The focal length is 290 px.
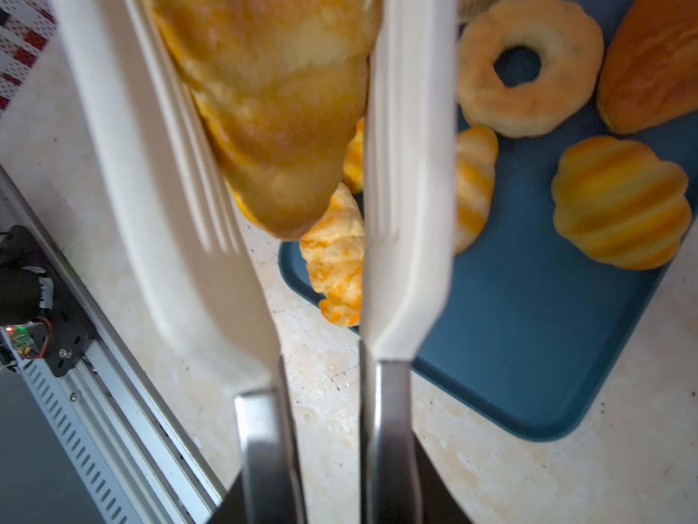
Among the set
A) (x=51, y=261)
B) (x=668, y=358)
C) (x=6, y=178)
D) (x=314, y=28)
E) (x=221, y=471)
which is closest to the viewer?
(x=314, y=28)

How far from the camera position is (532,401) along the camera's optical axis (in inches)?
9.26

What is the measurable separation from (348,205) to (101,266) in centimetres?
32.5

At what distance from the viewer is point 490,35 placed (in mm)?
231

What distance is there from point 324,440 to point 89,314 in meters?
0.31

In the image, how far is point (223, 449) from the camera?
294 mm

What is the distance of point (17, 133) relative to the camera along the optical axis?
1.294ft

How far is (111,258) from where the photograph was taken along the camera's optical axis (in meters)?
0.34

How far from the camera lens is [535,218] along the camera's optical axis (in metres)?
0.24

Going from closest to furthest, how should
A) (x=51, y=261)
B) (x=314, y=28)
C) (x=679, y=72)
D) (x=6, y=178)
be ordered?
(x=314, y=28)
(x=679, y=72)
(x=51, y=261)
(x=6, y=178)

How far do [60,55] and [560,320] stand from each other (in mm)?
669

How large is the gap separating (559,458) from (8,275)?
0.56 metres

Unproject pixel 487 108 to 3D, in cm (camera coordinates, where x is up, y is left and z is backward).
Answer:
(11.1, -10.6, -23.0)

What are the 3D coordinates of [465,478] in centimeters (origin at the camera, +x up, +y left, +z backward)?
(-16.3, -9.3, -24.6)

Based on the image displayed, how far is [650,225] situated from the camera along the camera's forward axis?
0.19 meters

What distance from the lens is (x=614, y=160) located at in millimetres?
198

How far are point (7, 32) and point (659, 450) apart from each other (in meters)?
0.87

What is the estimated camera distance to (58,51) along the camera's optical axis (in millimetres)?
389

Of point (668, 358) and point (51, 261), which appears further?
point (51, 261)

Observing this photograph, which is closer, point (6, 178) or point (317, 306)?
point (317, 306)

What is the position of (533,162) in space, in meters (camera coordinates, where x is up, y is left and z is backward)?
(0.076, -0.149, -0.245)

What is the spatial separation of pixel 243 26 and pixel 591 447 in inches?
12.38

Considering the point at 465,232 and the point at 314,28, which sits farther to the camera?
the point at 465,232
